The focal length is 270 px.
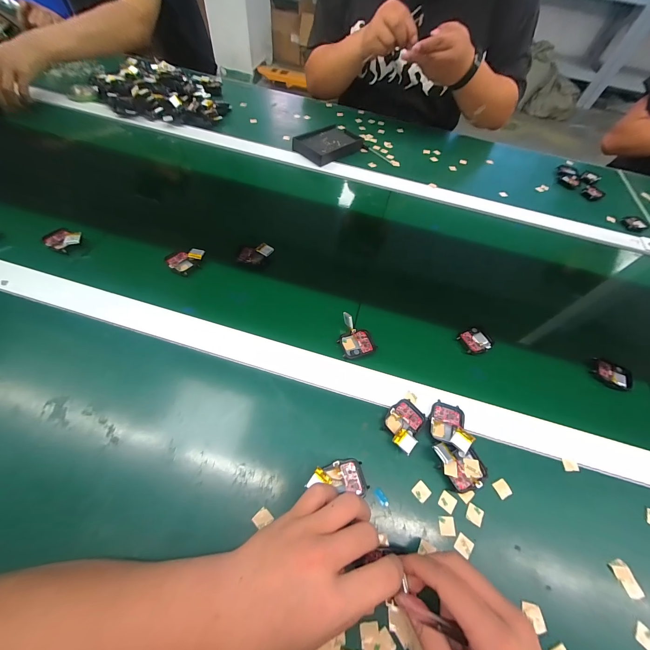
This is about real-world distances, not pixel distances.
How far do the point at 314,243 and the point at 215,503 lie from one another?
0.85m

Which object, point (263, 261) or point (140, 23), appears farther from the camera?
point (140, 23)

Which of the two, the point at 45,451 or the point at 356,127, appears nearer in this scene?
the point at 45,451

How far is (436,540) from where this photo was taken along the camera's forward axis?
0.26 m

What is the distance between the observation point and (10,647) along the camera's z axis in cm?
17.1

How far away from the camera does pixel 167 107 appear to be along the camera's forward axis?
590 millimetres

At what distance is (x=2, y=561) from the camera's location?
0.25 meters

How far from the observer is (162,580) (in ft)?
0.65

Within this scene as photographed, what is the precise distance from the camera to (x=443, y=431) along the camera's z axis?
0.31 metres

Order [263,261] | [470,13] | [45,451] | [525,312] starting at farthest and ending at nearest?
[525,312] > [470,13] > [263,261] > [45,451]

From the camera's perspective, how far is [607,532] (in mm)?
281

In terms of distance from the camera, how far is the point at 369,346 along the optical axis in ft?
1.18

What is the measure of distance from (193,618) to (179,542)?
0.08m

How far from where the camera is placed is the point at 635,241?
1.778 feet

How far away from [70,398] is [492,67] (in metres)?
1.04

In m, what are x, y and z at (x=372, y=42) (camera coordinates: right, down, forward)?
(0.100, -0.599, 0.583)

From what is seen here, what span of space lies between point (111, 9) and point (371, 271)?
0.96m

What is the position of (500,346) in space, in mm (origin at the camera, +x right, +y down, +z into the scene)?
(242, 30, 378)

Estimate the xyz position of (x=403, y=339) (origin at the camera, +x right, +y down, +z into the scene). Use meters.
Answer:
(0.106, 0.019, 0.369)

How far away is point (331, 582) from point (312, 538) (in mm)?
27

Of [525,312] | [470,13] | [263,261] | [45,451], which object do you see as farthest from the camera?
[525,312]

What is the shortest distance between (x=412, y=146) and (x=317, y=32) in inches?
16.02
